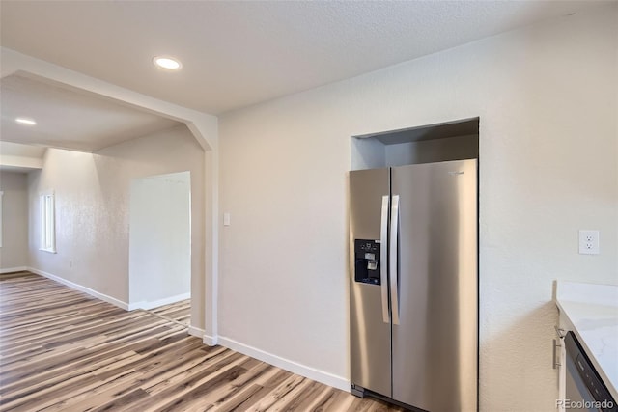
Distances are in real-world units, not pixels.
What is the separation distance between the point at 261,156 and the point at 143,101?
111 centimetres

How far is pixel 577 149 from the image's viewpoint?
1.60 meters

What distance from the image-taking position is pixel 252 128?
2.97 metres

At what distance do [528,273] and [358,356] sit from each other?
4.16 ft

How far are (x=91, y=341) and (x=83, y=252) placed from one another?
260 centimetres

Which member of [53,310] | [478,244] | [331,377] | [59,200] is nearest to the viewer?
[478,244]

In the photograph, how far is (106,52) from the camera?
1.94 metres

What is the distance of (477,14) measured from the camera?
161 cm

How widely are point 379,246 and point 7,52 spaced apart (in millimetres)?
2700

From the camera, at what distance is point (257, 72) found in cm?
225

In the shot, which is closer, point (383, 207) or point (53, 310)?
point (383, 207)

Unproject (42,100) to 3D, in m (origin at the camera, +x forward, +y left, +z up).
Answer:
(2.84, 2.48, 0.98)

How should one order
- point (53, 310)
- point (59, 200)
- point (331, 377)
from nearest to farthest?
point (331, 377), point (53, 310), point (59, 200)

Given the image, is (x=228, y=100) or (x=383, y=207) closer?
(x=383, y=207)

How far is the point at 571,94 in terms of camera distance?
63.9 inches

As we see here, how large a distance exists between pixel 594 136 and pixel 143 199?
495 cm

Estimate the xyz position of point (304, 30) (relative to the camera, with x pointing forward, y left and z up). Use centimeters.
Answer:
(173, 2, 100)

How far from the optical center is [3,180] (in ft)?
24.0

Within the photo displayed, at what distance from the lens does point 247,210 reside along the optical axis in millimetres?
2996

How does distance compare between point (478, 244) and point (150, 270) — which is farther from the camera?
point (150, 270)

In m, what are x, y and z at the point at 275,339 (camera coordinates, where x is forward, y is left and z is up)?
(2.78, 0.30, -1.21)

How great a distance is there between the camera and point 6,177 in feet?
24.1

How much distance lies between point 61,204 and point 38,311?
8.09 ft
